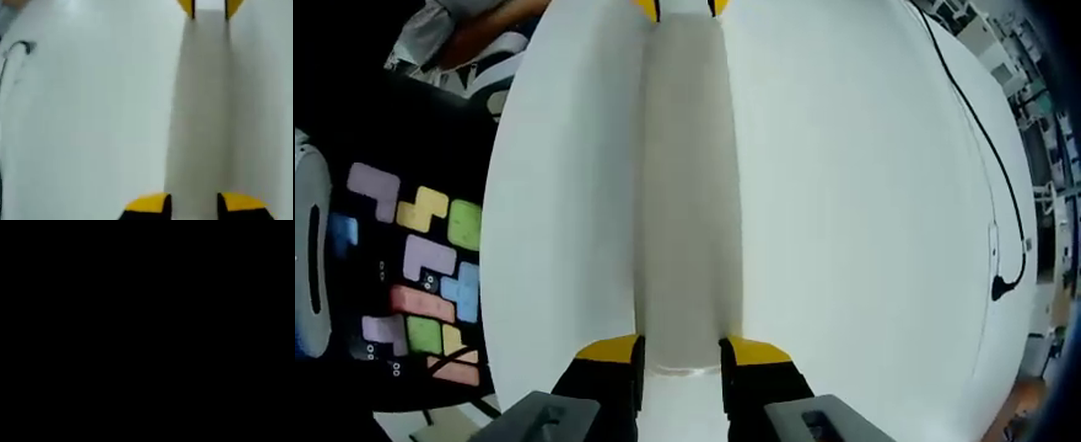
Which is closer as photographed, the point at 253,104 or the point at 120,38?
the point at 253,104

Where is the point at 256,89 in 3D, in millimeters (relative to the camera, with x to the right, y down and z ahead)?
(116, -23, 160)

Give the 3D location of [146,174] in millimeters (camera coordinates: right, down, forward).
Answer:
(-2, 64, 169)

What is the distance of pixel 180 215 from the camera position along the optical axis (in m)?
0.139

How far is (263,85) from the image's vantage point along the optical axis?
0.159 m

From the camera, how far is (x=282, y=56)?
16.2 cm

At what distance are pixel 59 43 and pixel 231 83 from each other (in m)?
0.334

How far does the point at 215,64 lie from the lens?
179 millimetres

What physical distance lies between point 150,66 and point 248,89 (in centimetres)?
12.0

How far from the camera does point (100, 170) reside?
18.8 centimetres

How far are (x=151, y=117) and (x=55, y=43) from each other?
29.3cm

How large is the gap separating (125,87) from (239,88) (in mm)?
134

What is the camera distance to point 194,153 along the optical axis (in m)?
0.158

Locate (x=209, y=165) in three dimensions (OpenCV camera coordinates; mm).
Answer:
(57, 52, 149)

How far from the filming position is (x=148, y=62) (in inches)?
8.57

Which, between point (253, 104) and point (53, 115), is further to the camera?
point (53, 115)

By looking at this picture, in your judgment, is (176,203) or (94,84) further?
(94,84)

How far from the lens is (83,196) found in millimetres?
186

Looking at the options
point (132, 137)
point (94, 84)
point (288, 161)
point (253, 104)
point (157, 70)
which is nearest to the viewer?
point (288, 161)

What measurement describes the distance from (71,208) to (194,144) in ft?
0.581

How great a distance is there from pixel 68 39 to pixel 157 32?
0.197 m

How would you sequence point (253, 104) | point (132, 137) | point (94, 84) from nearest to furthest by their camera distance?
point (253, 104) → point (132, 137) → point (94, 84)

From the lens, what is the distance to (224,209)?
0.254 feet
